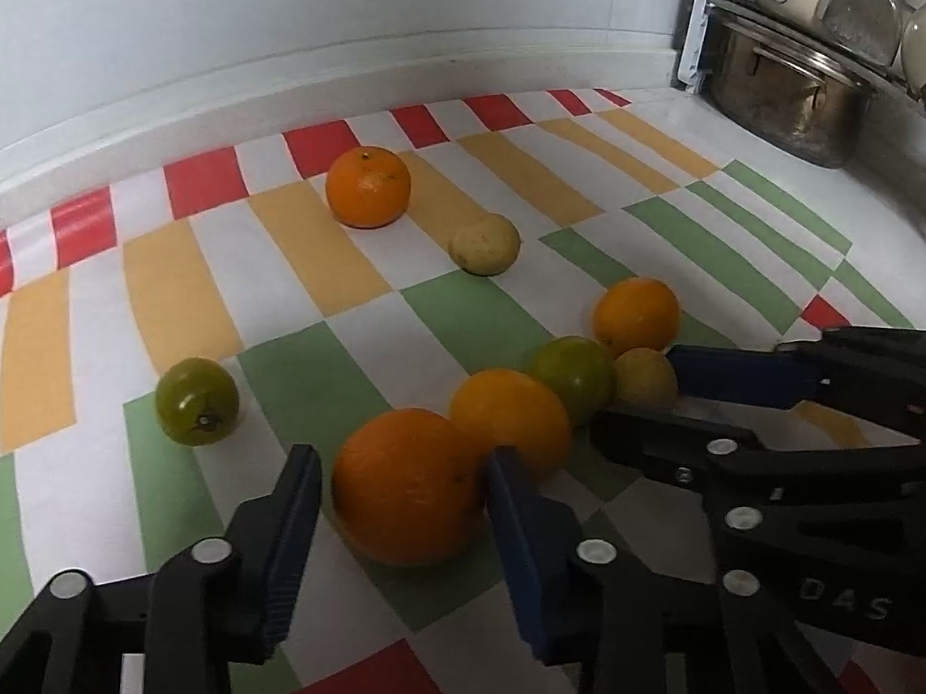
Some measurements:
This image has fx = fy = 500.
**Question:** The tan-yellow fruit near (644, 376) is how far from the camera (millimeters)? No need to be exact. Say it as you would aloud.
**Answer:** One hundred forty-seven millimetres

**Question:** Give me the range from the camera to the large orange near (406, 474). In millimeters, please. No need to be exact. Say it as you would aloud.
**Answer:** One hundred eight millimetres

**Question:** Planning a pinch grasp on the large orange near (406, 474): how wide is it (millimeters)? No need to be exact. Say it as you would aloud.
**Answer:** Thirty-five millimetres

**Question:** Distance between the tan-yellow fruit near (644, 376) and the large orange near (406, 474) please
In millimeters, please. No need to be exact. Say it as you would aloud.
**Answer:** Eighty-eight millimetres

